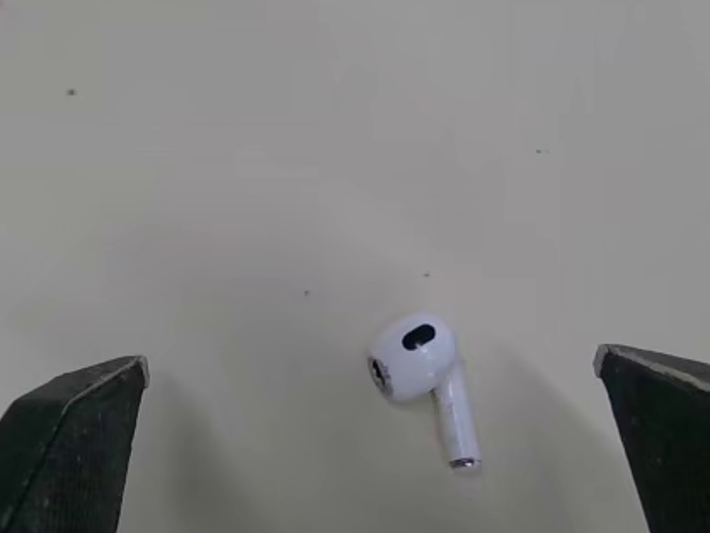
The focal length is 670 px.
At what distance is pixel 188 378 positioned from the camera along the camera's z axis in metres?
0.11

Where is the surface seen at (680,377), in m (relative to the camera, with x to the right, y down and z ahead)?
(0.040, 0.014, 0.082)

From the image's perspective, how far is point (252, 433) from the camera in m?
0.11

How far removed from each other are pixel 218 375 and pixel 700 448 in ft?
0.24

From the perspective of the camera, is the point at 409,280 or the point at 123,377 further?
the point at 409,280

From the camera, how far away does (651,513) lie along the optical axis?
0.290 ft

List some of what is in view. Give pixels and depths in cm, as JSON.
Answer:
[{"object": "loose earbud", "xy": [421, 380], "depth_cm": 11.7}]

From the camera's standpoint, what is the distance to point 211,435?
0.11 metres

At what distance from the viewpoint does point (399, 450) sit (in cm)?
11.6

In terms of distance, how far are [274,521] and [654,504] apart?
0.06 m

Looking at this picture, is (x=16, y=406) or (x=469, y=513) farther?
(x=469, y=513)

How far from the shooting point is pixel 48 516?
0.210ft

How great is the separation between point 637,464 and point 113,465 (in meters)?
0.07

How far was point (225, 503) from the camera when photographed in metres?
0.11

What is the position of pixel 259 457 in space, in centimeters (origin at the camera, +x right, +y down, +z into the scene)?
(-1.6, 3.3, 11.1)

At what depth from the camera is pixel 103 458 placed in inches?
3.20

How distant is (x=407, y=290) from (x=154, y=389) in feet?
0.16
